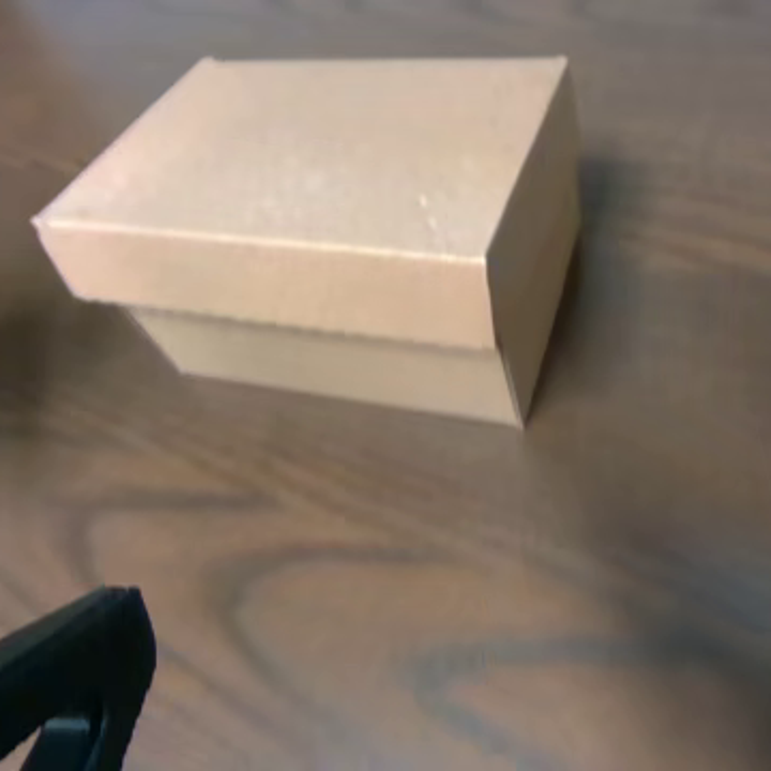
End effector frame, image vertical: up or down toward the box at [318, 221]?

Camera frame says up.

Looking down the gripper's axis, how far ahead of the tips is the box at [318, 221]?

Still 7.0 inches.

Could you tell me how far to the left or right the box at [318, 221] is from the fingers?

Roughly 2.3 inches left for the box at [318, 221].

